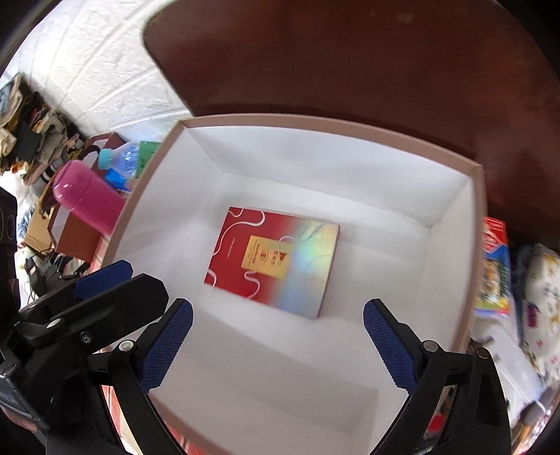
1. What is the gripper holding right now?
Nothing; its fingers are open and empty.
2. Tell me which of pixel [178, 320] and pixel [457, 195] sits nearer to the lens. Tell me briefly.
Pixel [178, 320].
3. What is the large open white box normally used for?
It is normally used for storing or carrying things.
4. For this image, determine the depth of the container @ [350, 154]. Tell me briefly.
Estimated at 16.5 cm.
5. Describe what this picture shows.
A gripper with two dark blue-tipped fingers is above an open white box with a flat red, shiny rectangular item inside, and there is clutter around the box.
